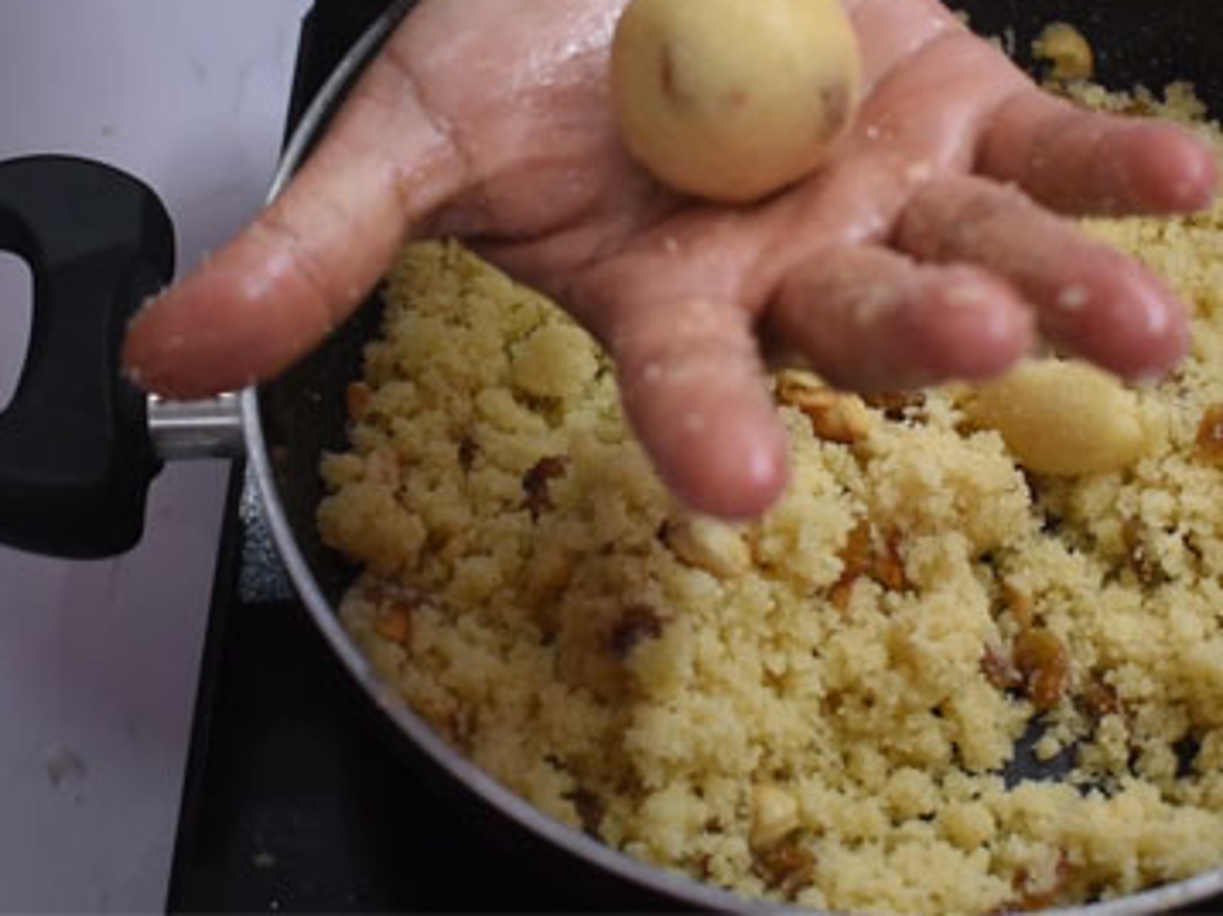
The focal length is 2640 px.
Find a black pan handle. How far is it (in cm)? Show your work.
Position in the image: (66, 364)
Endpoints: (1, 541), (29, 158)
Size in the image = sqrt((29 - 1)**2 + (541 - 158)**2) = 384 px
Actual size ~ 9.0 cm
Distance from the camera = focal length * actual size / size in the image = 2640 * 9.0 / 384 = 61.9 cm
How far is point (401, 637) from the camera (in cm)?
64.2
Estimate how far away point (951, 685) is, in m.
0.646
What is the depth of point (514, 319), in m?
0.711
